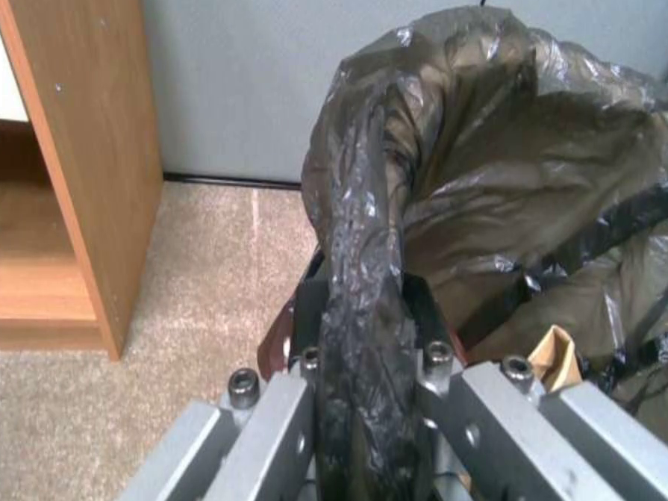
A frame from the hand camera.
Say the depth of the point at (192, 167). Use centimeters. approx. 75.4 centimetres
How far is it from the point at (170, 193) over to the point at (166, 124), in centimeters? approx. 10.8 centimetres
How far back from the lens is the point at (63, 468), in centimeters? approx. 43.6 centimetres
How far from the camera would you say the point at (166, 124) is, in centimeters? approx. 68.6 centimetres
